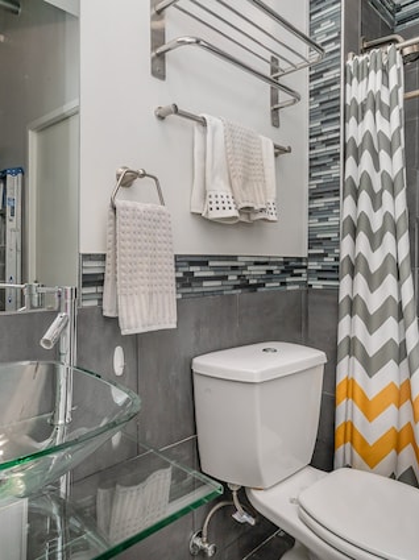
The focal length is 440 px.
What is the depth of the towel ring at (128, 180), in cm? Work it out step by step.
Edges: (110, 203), (165, 203)
Physical size: about 15.8 cm
Size in the image = 165 - 110 = 55 px
Depth = focal length * physical size / size in the image = 440 * 15.8 / 55 = 126.4 cm
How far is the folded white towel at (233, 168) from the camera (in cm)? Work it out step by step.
Edges: (229, 122), (229, 223)
Physical size: about 34.0 cm
Size in the image = 223 - 122 = 101 px
Depth = focal length * physical size / size in the image = 440 * 34.0 / 101 = 148.1 cm
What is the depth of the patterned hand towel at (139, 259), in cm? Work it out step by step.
Edges: (139, 201), (139, 333)
Physical size: about 35.9 cm
Size in the image = 333 - 201 = 132 px
Depth = focal length * physical size / size in the image = 440 * 35.9 / 132 = 119.7 cm
